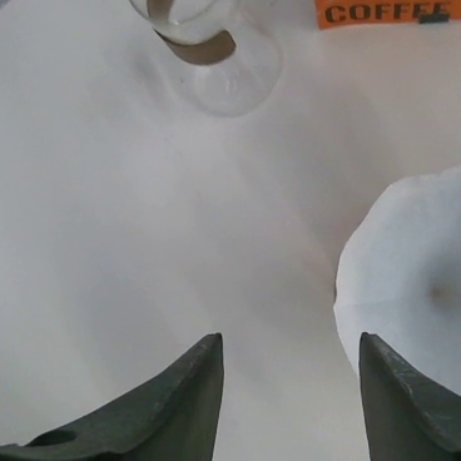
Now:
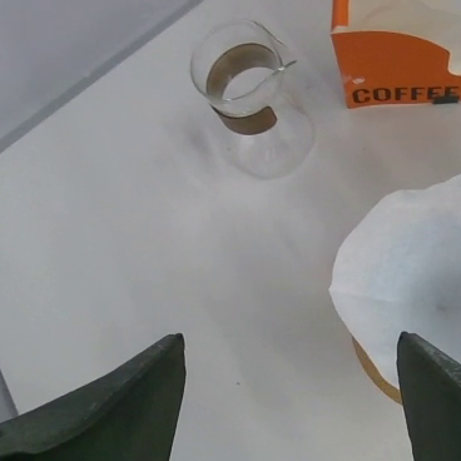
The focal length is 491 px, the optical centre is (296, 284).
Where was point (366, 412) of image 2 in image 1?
[346, 377]
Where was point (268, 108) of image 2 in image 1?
[225, 32]
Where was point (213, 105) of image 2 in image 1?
[158, 30]
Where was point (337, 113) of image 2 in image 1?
[307, 34]
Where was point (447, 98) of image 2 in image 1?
[436, 16]
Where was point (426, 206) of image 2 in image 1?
[429, 185]
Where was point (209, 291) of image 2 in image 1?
[170, 248]
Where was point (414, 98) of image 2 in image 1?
[397, 16]
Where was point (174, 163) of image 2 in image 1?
[119, 98]
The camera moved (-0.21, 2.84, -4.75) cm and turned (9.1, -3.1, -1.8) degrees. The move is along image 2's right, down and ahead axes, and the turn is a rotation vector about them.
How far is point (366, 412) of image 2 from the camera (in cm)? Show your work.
Same point in image 1: (346, 377)
Lens distortion: small
Corrected for the turn = (346, 377) rotated by (-9.1, 3.1, 1.8) degrees = (372, 464)
Parallax in y = 464 - 412 = 52 px
Pixels from centre = 464 - 284 = 180 px
Depth = (focal length * move down - pixels from centre * move ahead) / parallax = (491 * 2.84 - 180 * (-4.75)) / 52 = (1394.44 - (-855)) / 52 = 2249.44 / 52 = 43.3 cm
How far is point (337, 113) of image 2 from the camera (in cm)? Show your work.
Same point in image 1: (307, 34)
Lens distortion: small
Corrected for the turn = (307, 34) rotated by (-9.1, 3.1, 1.8) degrees = (338, 126)
Parallax in y = 126 - 113 = 13 px
Pixels from centre = 126 - 284 = -158 px
Depth = (focal length * move down - pixels from centre * move ahead) / parallax = (491 * 2.84 - (-158) * (-4.75)) / 13 = (1394.44 - 750.5) / 13 = 643.94 / 13 = 49.5 cm
